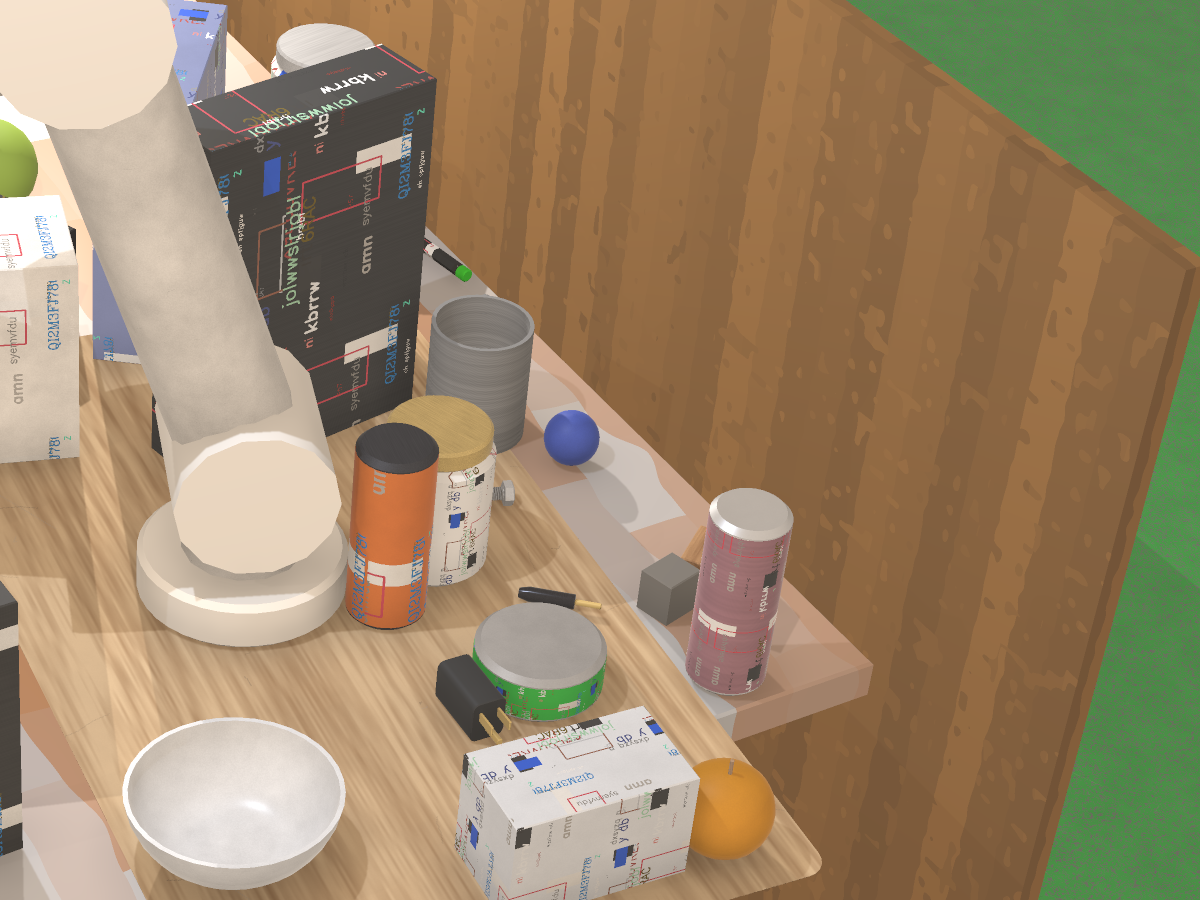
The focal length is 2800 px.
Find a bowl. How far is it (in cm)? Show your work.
Location: (233, 801)
Opposite edges: (123, 803), (344, 803)
Apparent size = 344 - 123 = 221 px
True size ≈ 12.7 cm
Depth = focal length · true size / apparent size = 2800 · 12.7 / 221 = 160.9 cm
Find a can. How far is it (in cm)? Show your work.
Location: (738, 591)
Opposite edges: (721, 694), (755, 489)
Apparent size = √((755 - 721)² + (694 - 489)²) = 208 px
True size ≈ 14.0 cm
Depth = focal length · true size / apparent size = 2800 · 14.0 / 208 = 188.5 cm
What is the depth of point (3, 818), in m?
1.604
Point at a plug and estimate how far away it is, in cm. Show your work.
Location: (554, 598)
Opposite edges: (518, 592), (601, 606)
Apparent size = √((601 - 518)² + (606 - 592)²) = 84 px
True size ≈ 5.6 cm
Depth = focal length · true size / apparent size = 2800 · 5.6 / 84 = 186.7 cm
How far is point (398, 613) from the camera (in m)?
1.812
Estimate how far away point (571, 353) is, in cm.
248.6
